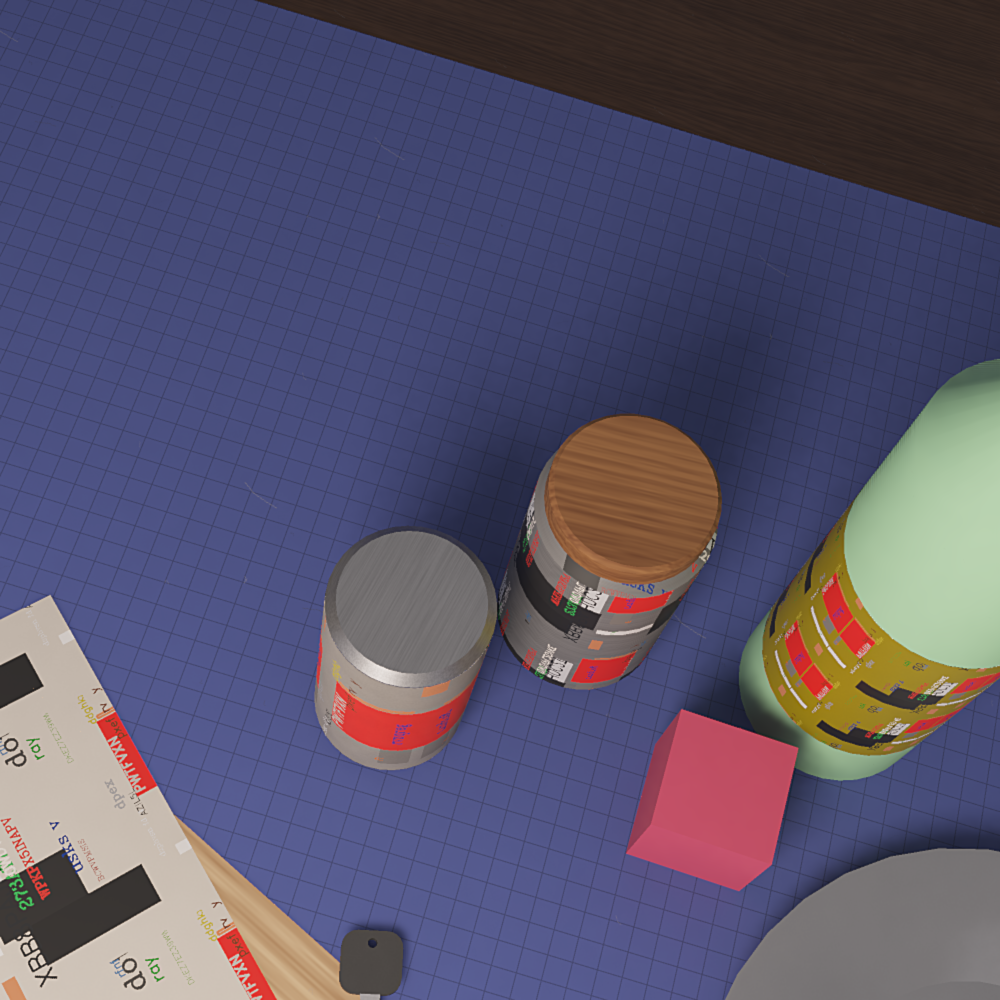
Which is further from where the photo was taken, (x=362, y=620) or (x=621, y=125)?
(x=621, y=125)

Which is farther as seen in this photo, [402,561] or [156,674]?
[156,674]

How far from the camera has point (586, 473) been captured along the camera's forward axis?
0.67 m

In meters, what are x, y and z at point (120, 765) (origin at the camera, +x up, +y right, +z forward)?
(-0.113, -0.162, 0.733)

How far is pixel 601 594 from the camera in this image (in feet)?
2.19

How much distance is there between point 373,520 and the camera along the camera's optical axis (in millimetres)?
796

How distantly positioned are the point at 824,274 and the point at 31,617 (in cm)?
43.1

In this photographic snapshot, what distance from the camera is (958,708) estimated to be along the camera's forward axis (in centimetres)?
69.3

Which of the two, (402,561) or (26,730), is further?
(26,730)

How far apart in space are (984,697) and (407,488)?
0.29 m

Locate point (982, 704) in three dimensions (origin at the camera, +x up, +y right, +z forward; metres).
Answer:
(-0.095, 0.224, 0.798)

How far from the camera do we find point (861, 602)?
0.64 m

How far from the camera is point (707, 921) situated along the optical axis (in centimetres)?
73.9

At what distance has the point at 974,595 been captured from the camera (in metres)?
0.58

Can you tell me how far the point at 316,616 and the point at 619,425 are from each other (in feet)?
0.60

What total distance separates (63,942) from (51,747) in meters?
0.08

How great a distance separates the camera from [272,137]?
0.88 m
